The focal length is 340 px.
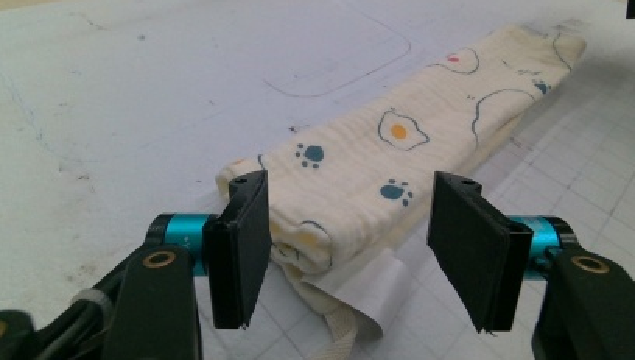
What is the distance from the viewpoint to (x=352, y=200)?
0.143 m

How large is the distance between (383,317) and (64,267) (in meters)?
0.132

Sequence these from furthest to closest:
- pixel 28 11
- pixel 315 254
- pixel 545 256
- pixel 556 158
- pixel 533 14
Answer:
pixel 533 14 → pixel 28 11 → pixel 556 158 → pixel 315 254 → pixel 545 256

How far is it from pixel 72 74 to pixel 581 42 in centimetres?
37.4

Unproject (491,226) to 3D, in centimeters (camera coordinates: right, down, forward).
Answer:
(3.7, 1.0, 7.2)

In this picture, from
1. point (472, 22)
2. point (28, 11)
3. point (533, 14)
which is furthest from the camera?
point (533, 14)

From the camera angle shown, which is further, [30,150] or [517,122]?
[517,122]

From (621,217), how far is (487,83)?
11.1 cm

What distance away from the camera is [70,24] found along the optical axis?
0.264 meters

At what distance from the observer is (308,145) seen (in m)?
0.173

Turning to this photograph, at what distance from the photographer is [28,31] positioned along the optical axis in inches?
9.87

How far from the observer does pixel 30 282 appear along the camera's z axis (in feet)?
0.434

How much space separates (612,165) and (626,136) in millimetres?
44

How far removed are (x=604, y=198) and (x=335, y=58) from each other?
0.205 metres

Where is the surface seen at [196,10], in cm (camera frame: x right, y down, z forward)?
(-10.9, -15.3, 30.2)

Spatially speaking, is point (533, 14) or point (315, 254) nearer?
point (315, 254)

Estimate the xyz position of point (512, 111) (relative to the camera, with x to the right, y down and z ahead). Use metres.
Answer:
(0.123, -0.043, 0.211)

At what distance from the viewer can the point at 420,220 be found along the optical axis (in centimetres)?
17.5

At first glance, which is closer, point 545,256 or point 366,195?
point 545,256

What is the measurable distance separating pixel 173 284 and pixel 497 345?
135 millimetres

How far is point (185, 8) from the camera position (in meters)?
0.301

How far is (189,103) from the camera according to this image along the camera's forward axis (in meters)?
0.216

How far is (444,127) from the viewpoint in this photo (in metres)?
0.195
